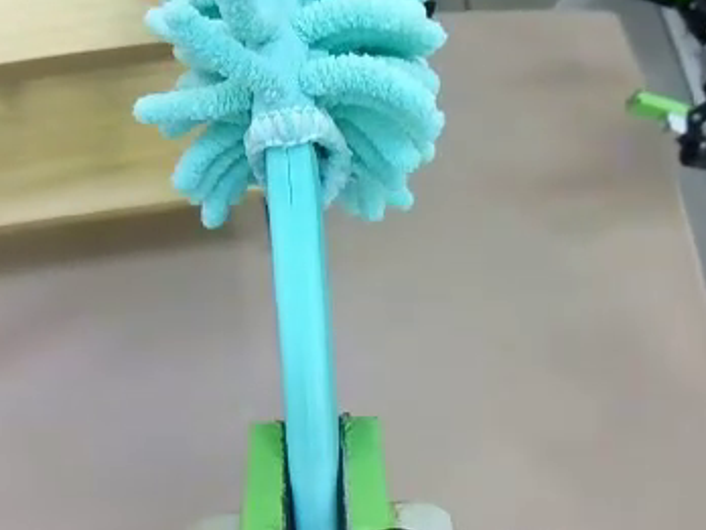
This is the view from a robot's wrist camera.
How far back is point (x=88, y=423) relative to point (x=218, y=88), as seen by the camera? 37.9 centimetres
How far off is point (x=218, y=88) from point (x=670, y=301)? 63.1 centimetres
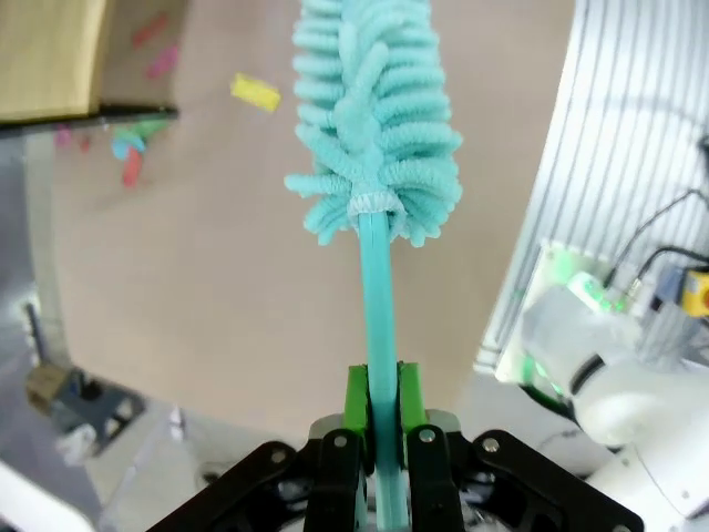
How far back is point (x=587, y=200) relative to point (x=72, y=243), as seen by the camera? 7.5 centimetres
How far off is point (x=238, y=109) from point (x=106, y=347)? 39.9 centimetres
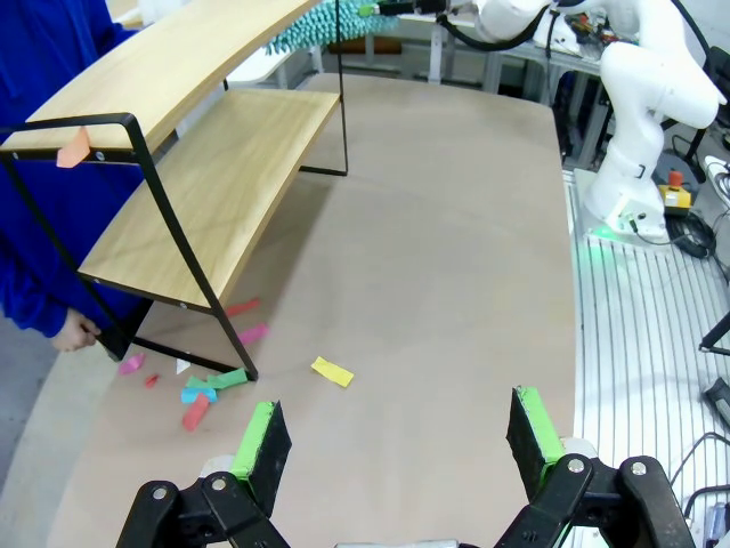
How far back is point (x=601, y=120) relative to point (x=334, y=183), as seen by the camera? 105.7 centimetres
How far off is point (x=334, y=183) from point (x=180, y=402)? 43.7 centimetres
